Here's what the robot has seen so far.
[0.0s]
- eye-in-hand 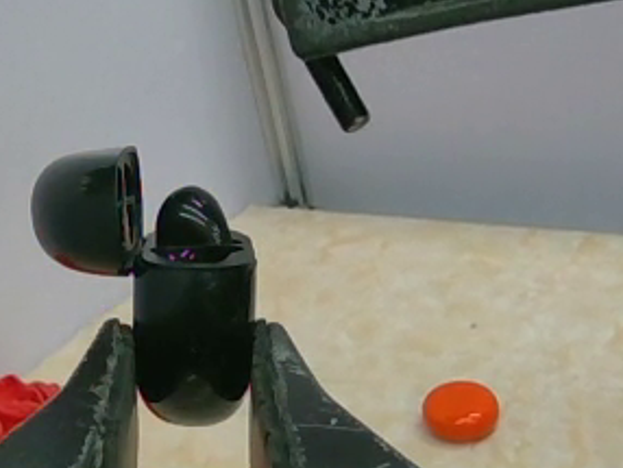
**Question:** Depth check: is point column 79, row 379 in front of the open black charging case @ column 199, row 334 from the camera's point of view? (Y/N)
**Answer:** Y

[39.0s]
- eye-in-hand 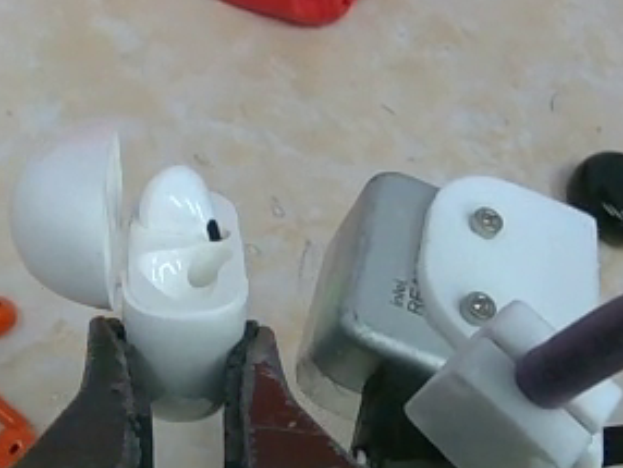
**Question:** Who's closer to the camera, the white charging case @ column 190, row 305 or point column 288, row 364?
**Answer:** The white charging case @ column 190, row 305

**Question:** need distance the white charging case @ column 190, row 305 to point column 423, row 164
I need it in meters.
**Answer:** 0.295 m

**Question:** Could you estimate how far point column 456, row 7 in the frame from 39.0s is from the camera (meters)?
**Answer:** 0.483 m

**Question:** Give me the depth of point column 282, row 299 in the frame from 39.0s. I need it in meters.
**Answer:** 0.341 m

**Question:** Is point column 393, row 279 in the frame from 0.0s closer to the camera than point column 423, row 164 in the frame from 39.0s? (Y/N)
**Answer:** N

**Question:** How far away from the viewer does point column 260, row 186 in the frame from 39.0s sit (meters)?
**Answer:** 0.367 m

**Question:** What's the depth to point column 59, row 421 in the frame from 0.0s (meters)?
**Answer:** 0.096 m

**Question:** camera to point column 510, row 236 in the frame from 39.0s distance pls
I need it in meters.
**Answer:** 0.151 m

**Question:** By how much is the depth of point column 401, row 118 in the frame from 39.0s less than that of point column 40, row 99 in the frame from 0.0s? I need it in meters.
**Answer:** 0.312 m

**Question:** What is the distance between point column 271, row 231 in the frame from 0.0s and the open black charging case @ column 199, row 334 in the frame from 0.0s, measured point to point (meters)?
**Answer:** 0.790 m

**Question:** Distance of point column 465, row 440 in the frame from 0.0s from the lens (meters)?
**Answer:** 0.567 m

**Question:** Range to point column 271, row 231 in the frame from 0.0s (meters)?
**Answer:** 0.921 m

